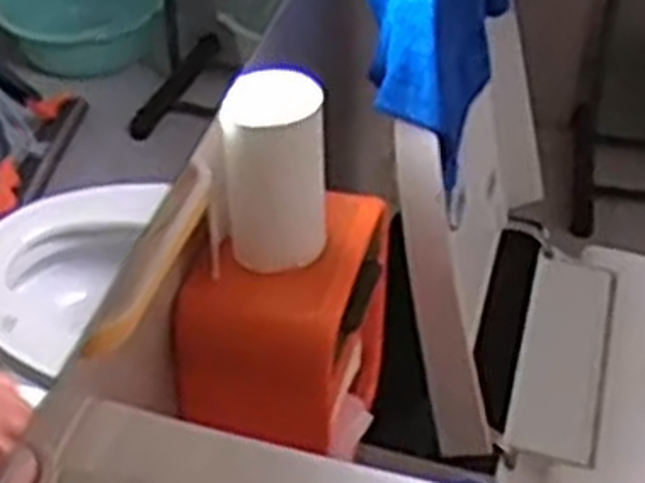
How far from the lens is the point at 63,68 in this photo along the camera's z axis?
97.76 inches

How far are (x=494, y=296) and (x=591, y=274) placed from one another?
0.372ft

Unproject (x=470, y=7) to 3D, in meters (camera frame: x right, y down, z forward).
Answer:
(0.137, -0.216, 1.087)

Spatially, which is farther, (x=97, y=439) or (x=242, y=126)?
(x=242, y=126)

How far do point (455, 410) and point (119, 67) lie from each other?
5.160 ft

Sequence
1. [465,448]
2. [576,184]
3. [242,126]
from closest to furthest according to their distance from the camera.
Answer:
[242,126], [465,448], [576,184]

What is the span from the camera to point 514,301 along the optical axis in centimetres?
133.6

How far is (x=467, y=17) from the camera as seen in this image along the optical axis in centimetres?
108.6

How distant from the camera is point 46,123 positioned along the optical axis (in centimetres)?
216.1

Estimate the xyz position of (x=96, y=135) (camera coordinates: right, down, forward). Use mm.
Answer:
(-442, -207, 2284)

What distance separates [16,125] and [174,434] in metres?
1.521

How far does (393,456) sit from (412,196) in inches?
11.51

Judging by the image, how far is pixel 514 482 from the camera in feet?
3.838

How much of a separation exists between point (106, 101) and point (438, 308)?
1.608 metres

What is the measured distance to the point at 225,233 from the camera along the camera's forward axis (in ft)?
2.775

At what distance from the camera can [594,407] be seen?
1.271 metres

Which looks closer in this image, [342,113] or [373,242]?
[373,242]

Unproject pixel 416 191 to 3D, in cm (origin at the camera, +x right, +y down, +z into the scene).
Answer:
(7.7, -4.1, 97.2)

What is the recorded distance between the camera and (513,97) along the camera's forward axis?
1286 millimetres

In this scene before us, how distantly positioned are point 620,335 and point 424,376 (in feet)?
1.070

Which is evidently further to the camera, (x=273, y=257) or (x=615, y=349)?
(x=615, y=349)

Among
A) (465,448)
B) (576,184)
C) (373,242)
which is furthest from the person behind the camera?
(576,184)

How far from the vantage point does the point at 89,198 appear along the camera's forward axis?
1424 mm
